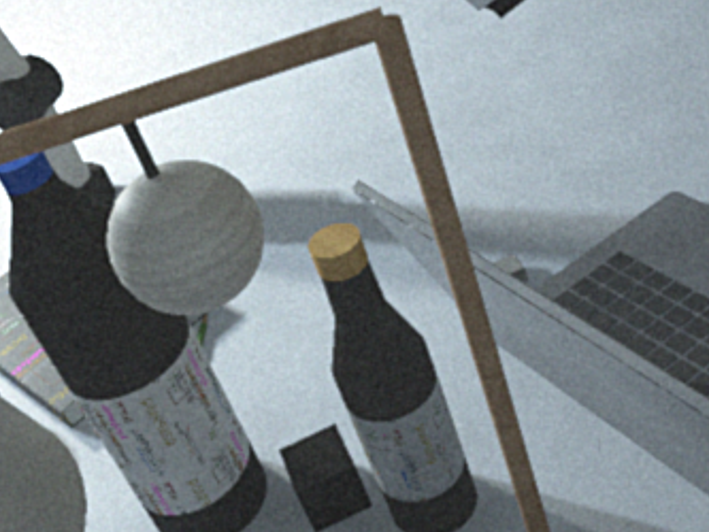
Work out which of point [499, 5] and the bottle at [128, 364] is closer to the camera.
The bottle at [128, 364]

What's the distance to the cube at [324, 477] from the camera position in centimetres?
69 cm

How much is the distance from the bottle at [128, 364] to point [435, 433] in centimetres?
19 cm

